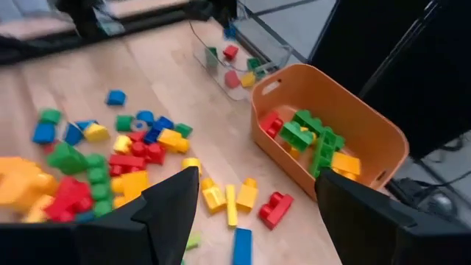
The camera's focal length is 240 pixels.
Rejecting the object shown higher in the frame, which of the blue block at (243, 236) or the small green block at (184, 129) would be chosen?

the blue block

Tearing strips off a print of this image starting at its bottom, which of the blue block at (243, 236) or the small green block at (184, 129) is torn away first?

the blue block

